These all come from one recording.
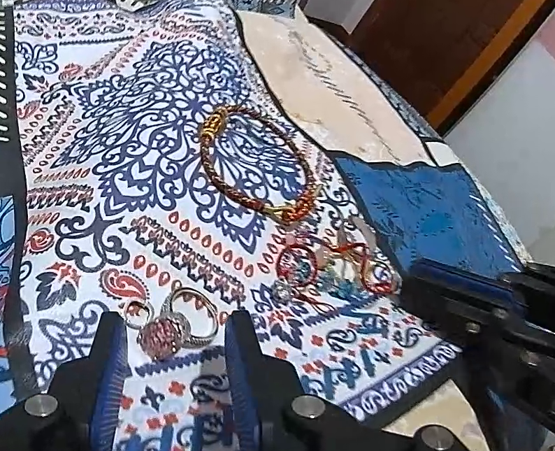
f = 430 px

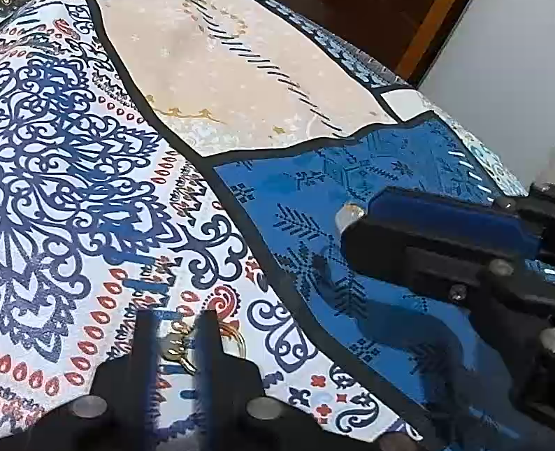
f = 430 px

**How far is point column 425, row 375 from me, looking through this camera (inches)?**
5.1

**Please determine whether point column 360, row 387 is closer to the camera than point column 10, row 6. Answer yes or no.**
yes

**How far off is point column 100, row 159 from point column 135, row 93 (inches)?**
2.2

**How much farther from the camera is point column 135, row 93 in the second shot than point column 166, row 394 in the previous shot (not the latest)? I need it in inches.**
2.9

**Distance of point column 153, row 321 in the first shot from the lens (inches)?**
5.3

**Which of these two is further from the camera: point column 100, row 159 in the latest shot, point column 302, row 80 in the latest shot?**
point column 302, row 80 in the latest shot

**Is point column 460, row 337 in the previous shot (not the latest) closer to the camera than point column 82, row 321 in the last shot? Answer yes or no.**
no

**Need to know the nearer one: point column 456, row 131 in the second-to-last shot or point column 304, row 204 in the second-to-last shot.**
point column 304, row 204 in the second-to-last shot

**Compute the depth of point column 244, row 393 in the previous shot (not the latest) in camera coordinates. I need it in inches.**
3.6

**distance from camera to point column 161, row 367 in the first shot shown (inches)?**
5.0

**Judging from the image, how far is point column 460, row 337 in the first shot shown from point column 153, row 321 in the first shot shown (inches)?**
5.0

